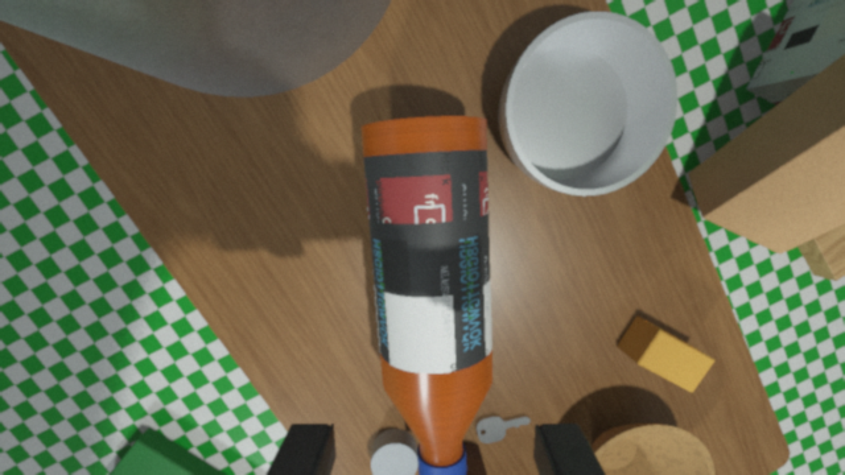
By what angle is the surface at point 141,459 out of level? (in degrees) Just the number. 0
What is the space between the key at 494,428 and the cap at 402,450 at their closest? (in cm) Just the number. 4.3
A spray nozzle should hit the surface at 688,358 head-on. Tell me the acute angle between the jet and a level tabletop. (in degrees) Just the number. 90
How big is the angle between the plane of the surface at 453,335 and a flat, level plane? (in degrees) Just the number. 12
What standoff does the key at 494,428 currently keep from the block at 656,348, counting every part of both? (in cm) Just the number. 7.8
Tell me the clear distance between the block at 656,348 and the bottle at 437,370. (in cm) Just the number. 9.6
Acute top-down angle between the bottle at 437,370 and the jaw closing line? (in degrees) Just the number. 88
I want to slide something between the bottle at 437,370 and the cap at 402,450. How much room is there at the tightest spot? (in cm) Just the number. 0.9
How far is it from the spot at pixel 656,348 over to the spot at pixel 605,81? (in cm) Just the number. 16.8
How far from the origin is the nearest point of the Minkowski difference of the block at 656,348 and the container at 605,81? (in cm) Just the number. 9.9
